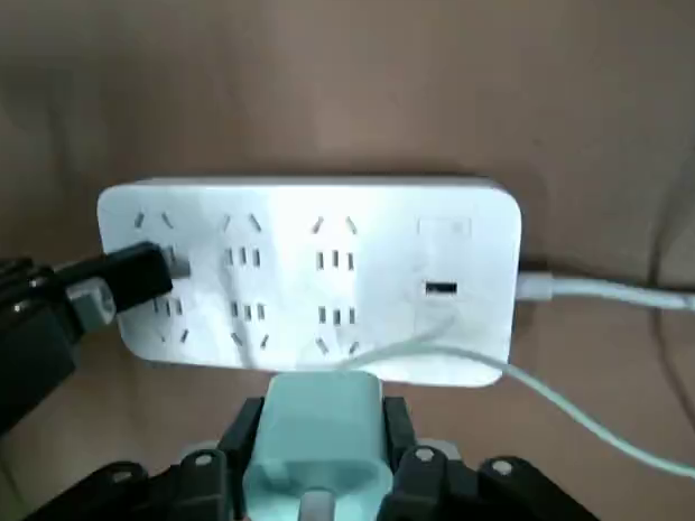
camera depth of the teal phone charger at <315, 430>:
0.131 metres.
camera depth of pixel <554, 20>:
0.167 metres.
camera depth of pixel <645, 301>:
0.179 metres.
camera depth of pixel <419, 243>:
0.173 metres.
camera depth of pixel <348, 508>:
0.127 metres.
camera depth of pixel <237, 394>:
0.243 metres.
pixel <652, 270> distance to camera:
0.188 metres.
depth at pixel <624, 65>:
0.168 metres.
